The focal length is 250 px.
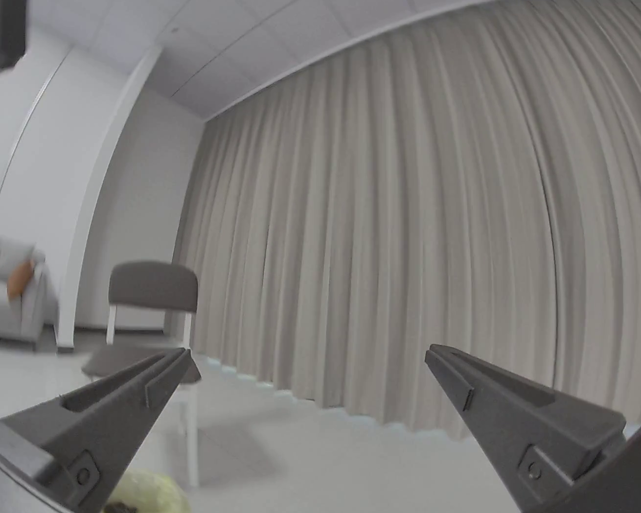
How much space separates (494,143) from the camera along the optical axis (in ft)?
3.18

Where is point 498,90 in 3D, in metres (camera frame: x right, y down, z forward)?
(0.848, -0.737, 0.897)

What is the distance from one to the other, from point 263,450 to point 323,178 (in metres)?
1.28

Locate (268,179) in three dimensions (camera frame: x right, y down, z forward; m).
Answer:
(-0.343, -0.500, 1.607)

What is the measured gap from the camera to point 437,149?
3.706 ft

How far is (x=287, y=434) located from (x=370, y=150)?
1286mm

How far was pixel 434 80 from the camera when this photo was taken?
3.466 ft

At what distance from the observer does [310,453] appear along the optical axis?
0.68 meters

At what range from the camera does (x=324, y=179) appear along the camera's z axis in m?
1.41

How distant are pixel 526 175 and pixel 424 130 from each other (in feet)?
1.72

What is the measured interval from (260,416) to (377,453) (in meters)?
0.44

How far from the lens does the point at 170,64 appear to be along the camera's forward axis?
169.0 cm

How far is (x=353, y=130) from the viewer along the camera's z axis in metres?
1.29

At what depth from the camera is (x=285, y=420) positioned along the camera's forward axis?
0.82 m

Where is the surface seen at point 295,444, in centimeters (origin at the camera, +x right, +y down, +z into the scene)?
(-6.9, 59.6, 71.4)

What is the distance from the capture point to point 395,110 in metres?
1.17

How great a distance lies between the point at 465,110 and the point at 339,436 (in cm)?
142.1
